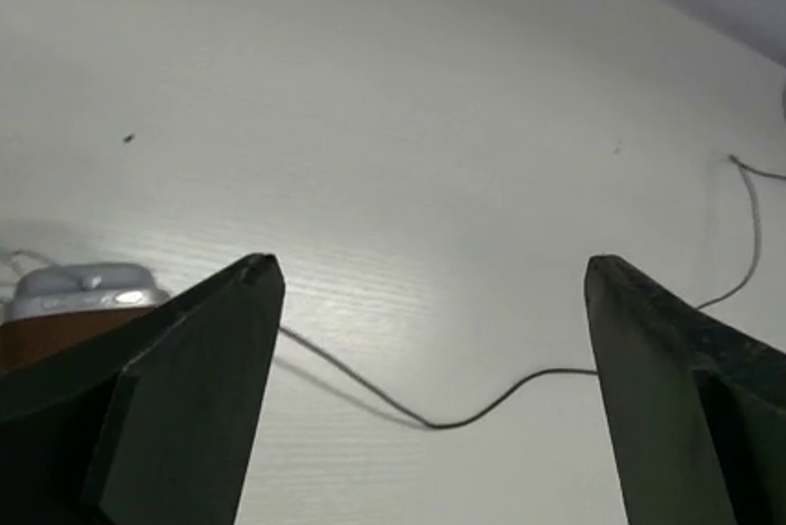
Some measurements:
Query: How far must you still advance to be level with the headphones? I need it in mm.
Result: 61 millimeters.
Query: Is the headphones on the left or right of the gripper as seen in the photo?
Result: Left.
